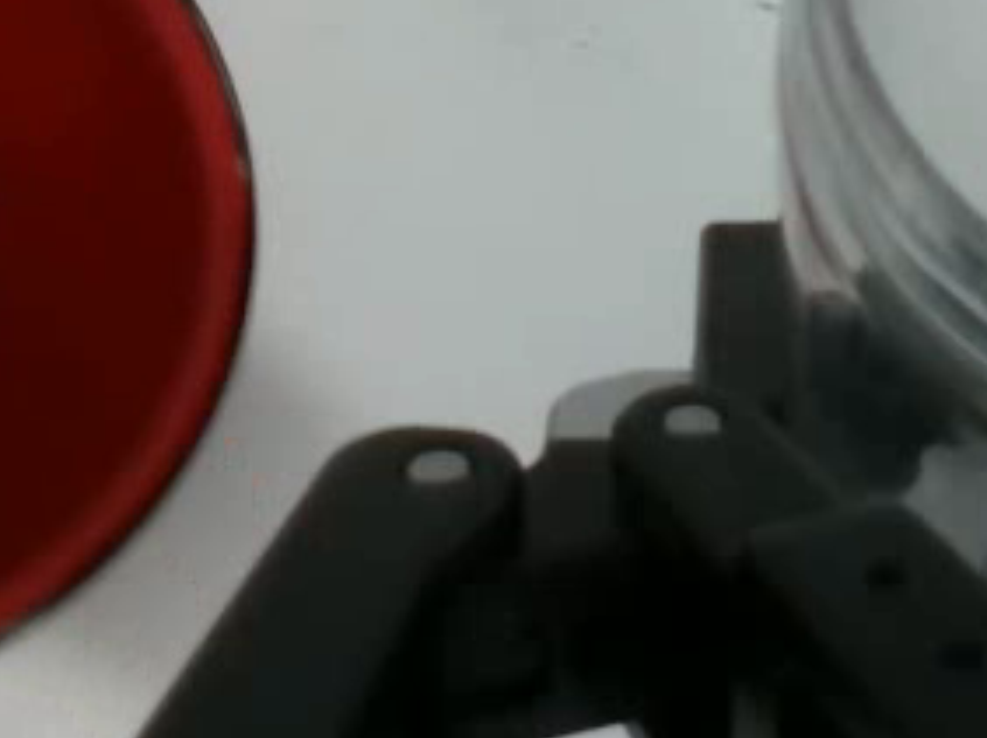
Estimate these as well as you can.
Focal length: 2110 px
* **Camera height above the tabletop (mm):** 396
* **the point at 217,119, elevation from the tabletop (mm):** 62
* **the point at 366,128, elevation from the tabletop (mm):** 0
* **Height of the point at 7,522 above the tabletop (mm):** 48
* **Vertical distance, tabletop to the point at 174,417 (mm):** 62
